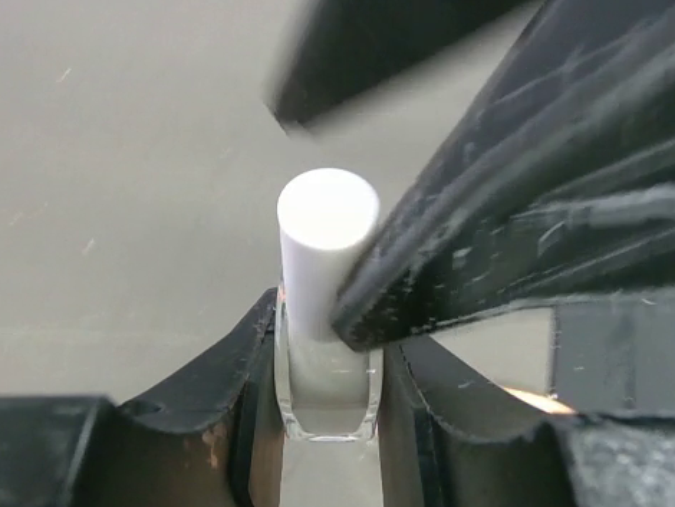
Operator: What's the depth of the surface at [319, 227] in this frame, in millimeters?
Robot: About 81 millimeters from the camera.
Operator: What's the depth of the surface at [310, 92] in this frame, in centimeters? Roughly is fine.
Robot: I'd estimate 12 centimeters.
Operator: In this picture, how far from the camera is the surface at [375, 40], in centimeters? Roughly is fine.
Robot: Estimated at 11 centimeters.
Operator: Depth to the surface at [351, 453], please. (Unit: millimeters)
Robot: Its depth is about 394 millimeters.
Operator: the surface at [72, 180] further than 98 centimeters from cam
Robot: nope
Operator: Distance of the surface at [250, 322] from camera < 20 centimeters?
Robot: yep
